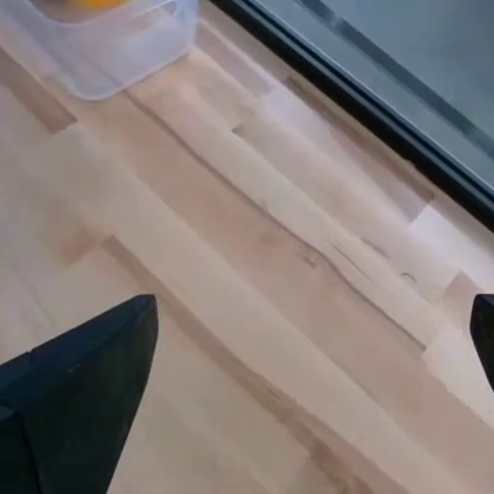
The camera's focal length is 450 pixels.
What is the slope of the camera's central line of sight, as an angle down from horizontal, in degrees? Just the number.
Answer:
64
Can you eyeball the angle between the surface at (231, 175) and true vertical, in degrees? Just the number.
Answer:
90
